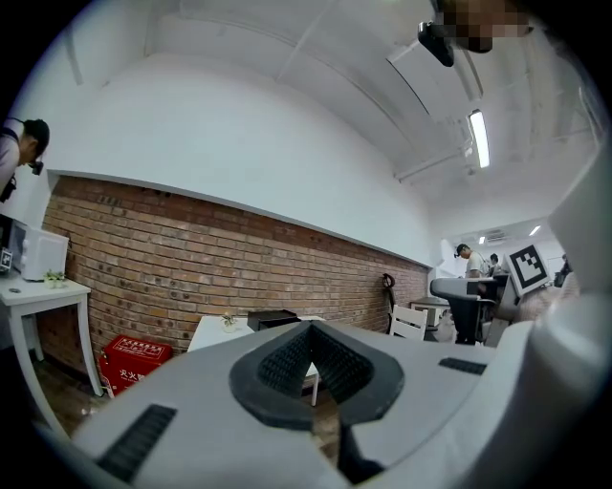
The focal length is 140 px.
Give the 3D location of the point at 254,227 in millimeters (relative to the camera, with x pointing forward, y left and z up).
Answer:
(951, 359, 121)

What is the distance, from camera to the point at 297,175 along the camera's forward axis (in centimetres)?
103.7

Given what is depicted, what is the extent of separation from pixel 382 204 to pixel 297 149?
1.223 meters

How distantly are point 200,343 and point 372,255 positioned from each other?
1.668 m

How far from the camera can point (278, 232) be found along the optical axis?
1037mm

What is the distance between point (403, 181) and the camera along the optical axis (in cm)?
223.4

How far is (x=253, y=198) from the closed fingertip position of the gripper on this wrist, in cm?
86.9

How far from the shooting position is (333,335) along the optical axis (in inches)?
3.16

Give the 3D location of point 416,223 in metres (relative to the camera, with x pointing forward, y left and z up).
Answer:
(2.286, -2.021, 0.398)

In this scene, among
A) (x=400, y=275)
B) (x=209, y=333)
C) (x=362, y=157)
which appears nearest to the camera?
(x=209, y=333)

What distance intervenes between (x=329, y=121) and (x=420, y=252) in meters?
2.529

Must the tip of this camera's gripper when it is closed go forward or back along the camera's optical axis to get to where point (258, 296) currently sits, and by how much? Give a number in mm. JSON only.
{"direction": "forward", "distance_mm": 775}

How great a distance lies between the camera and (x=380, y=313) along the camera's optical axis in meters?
1.514

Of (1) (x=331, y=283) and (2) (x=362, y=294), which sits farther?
(2) (x=362, y=294)

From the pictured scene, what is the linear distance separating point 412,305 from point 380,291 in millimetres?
1056

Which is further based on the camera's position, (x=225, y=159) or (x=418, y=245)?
(x=418, y=245)

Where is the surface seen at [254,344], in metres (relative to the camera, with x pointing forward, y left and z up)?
(0.068, 0.029, -0.055)

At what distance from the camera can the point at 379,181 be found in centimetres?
173.7

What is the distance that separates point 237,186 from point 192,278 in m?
0.609

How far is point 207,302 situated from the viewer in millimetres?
717

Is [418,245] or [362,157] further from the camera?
[418,245]

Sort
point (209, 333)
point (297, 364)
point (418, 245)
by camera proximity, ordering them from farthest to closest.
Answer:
1. point (418, 245)
2. point (209, 333)
3. point (297, 364)

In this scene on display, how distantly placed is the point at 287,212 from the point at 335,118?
63.81 inches

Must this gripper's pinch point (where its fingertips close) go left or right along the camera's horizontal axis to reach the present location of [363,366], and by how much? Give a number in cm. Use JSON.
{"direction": "right", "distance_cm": 1.8}

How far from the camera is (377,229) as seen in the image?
149.1 cm

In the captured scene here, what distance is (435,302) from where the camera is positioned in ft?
6.163

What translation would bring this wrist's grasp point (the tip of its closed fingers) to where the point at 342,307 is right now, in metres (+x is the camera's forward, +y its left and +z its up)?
(1.122, -0.315, -0.510)
